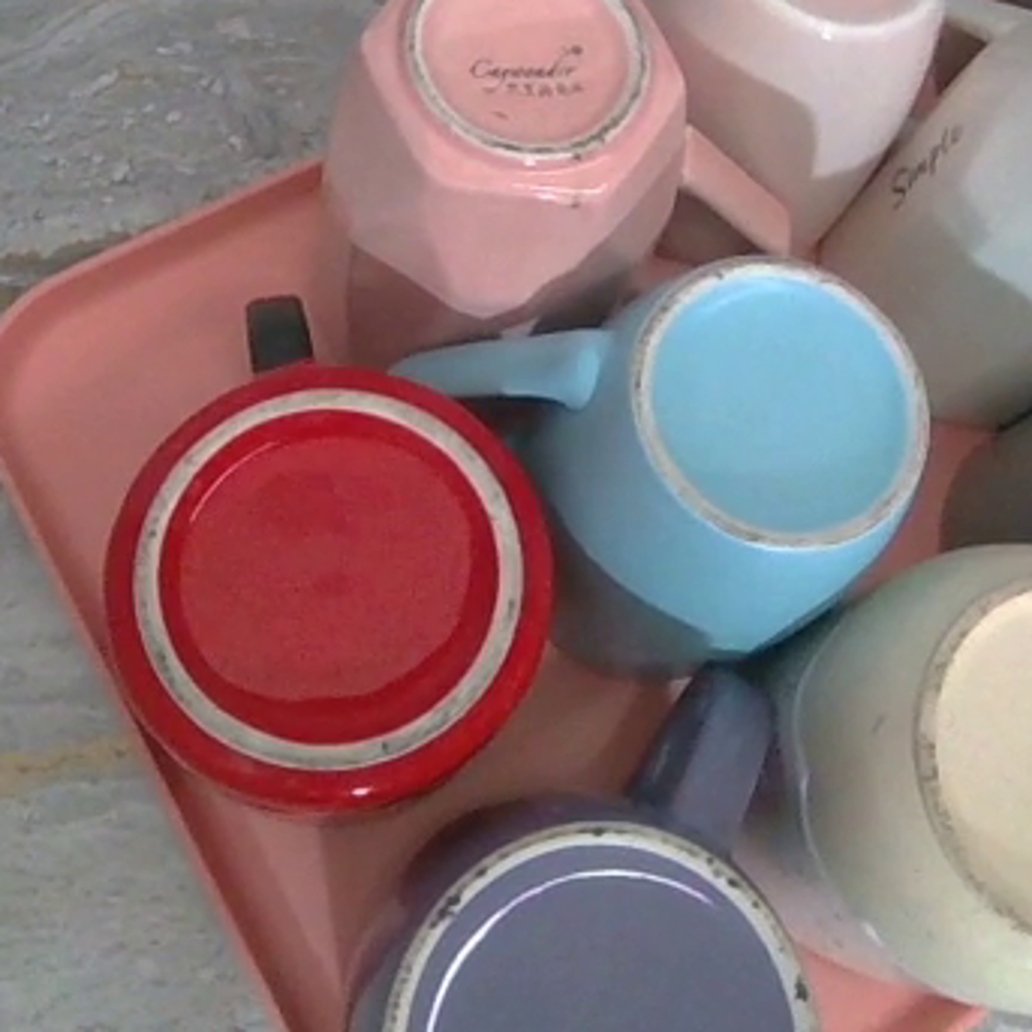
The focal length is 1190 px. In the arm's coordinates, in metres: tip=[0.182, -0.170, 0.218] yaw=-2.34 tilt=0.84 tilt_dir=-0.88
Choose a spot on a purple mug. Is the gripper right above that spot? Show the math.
Purple mug: at (582, 949)
Spot straight below the gripper: (447, 841)
Gap right in the picture ≈ 0.021 m
Gap up in the picture ≈ -0.017 m
Picture right, in the arm's axes = (cos(yaw), sin(yaw)) = (cos(-2.34), sin(-2.34)) = (-0.696, -0.718)
Picture up, in the arm's axes = (-sin(yaw), cos(yaw)) = (0.718, -0.696)
Move = gap right · picture right + gap up · picture up = 0.021 · (-0.696, -0.718) + (-0.017) · (0.718, -0.696) = (-0.027, -0.003) m
New position = tip + move = (0.182, -0.170) + (-0.027, -0.003) = (0.155, -0.173) m
Distance to move = √((-0.027)² + (-0.003)²) = 0.027 m
Lined up (within 0.02 m)? 0.027 ≥ 0.02, so no
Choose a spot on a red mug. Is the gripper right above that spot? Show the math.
Red mug: at (329, 564)
Spot straight below the gripper: (447, 841)
Gap right in the picture ≈ -0.025 m
Gap up in the picture ≈ 0.047 m
Picture right, in the arm's axes = (cos(yaw), sin(yaw)) = (cos(-2.34), sin(-2.34)) = (-0.696, -0.718)
Picture up, in the arm's axes = (-sin(yaw), cos(yaw)) = (0.718, -0.696)
Move = gap right · picture right + gap up · picture up = -0.025 · (-0.696, -0.718) + 0.047 · (0.718, -0.696) = (0.051, -0.015) m
New position = tip + move = (0.182, -0.170) + (0.051, -0.015) = (0.233, -0.185) m
Distance to move = √(0.051² + (-0.015)²) = 0.053 m
Lined up (within 0.02 m)? 0.053 ≥ 0.02, so no
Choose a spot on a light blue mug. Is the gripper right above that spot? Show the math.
Light blue mug: at (729, 443)
Spot straight below the gripper: (447, 841)
Gap right in the picture ≈ 0.047 m
Gap up in the picture ≈ 0.066 m
Picture right, in the arm's axes = (cos(yaw), sin(yaw)) = (cos(-2.34), sin(-2.34)) = (-0.696, -0.718)
Picture up, in the arm's axes = (-sin(yaw), cos(yaw)) = (0.718, -0.696)
Move = gap right · picture right + gap up · picture up = 0.047 · (-0.696, -0.718) + 0.066 · (0.718, -0.696) = (0.015, -0.080) m
New position = tip + move = (0.182, -0.170) + (0.015, -0.080) = (0.197, -0.250) m
Distance to move = √(0.015² + (-0.080)²) = 0.081 m
Lined up (within 0.02 m)? 0.081 ≥ 0.02, so no
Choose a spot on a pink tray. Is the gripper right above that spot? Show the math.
Pink tray: at (127, 338)
Spot straight below the gripper: (447, 841)
Gap right in the picture ≈ -0.085 m
Gap up in the picture ≈ 0.124 m
Picture right, in the arm's axes = (cos(yaw), sin(yaw)) = (cos(-2.34), sin(-2.34)) = (-0.696, -0.718)
Picture up, in the arm's axes = (-sin(yaw), cos(yaw)) = (0.718, -0.696)
Move = gap right · picture right + gap up · picture up = -0.085 · (-0.696, -0.718) + 0.124 · (0.718, -0.696) = (0.148, -0.025) m
New position = tip + move = (0.182, -0.170) + (0.148, -0.025) = (0.330, -0.195) m
Distance to move = √(0.148² + (-0.025)²) = 0.150 m
Lined up (within 0.02 m)? 0.150 ≥ 0.02, so no
